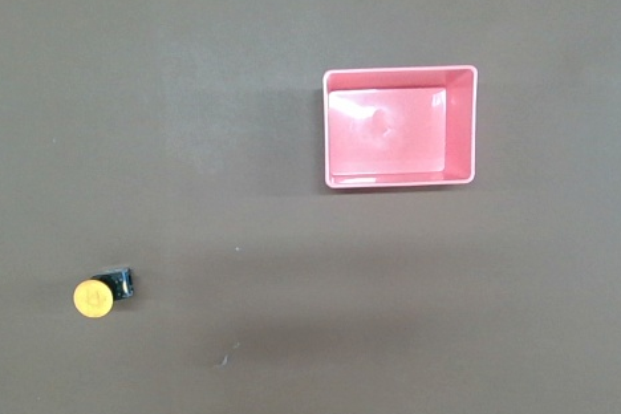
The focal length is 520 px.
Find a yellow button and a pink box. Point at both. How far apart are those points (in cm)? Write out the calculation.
Yellow button: at (92, 297), depth ≈ 50.6 cm
Pink box: at (398, 124), depth ≈ 54.9 cm
Offset across the image ≈ 36.1 cm
Depth offset = 54.9 − 50.6 = 4.3 cm
Total distance = √(offset across the image² + depth offset²) = √(36.1² + 4.3²) = 36.4 cm
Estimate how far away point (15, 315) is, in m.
0.589
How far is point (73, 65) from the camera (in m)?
0.539
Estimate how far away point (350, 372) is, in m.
0.602
